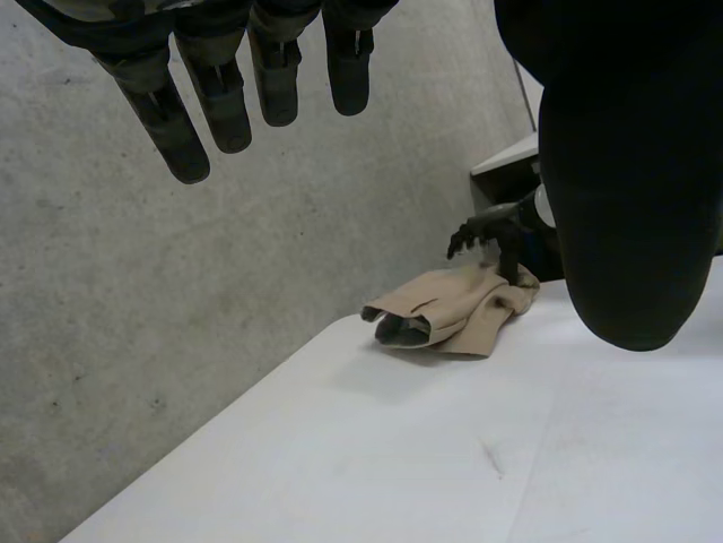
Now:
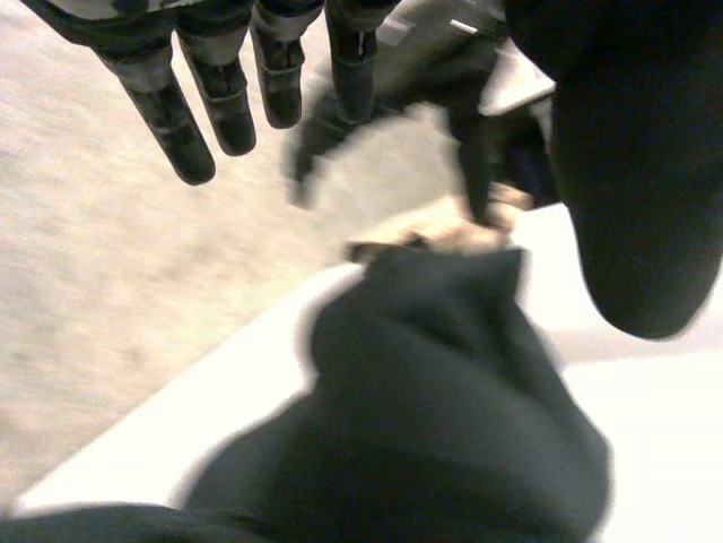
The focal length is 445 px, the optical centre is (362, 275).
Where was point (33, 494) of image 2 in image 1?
out of view
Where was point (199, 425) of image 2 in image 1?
[234, 486]
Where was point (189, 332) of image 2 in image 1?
[209, 380]
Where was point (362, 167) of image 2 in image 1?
[372, 217]
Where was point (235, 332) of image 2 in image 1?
[252, 379]
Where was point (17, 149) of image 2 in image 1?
[63, 203]
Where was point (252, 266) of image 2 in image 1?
[270, 314]
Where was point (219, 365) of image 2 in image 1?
[241, 417]
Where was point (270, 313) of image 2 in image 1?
[286, 362]
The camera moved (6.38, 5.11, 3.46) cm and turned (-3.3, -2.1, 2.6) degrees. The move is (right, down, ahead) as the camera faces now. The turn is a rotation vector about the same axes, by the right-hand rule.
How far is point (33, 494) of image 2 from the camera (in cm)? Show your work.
In image 1: out of view, so can't triangulate
Depth ~ 53.4 cm
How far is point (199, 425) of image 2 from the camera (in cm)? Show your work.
In image 1: (234, 486)
Lens distortion: small
With the camera's turn undone = (234, 486) rotated by (3.3, 2.1, -2.6) degrees = (263, 459)
Disparity in x = 263 - 199 = 64 px
Pixels from centre = 263 - 362 = -99 px
Depth = (focal length * move right - pixels from centre * move ahead) / disparity = (445 * 6.38 - (-99) * 3.46) / 64 = (2839.1 - (-342.54)) / 64 = 3181.64 / 64 = 49.7 cm
